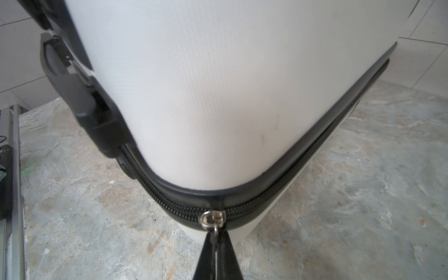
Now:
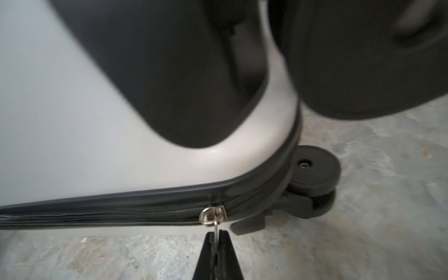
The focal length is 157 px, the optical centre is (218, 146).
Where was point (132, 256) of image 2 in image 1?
[152, 210]
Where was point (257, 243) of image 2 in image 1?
[261, 239]
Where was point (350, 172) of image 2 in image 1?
[355, 213]
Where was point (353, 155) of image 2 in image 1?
[361, 200]
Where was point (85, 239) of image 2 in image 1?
[112, 182]
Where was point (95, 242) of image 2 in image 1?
[121, 187]
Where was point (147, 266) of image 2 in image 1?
[164, 223]
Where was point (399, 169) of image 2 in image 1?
[396, 226]
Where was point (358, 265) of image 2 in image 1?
out of view
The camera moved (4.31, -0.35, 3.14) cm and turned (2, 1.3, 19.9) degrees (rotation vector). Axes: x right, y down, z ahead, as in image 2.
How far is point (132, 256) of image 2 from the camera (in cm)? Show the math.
In image 1: (152, 210)
Lens distortion: small, but non-square pixels can throw off triangulation
Depth by eye ≈ 20.1 cm
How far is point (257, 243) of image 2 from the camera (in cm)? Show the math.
In image 1: (261, 239)
Lens distortion: small, but non-square pixels can throw off triangulation
Depth by eye ≈ 16.6 cm
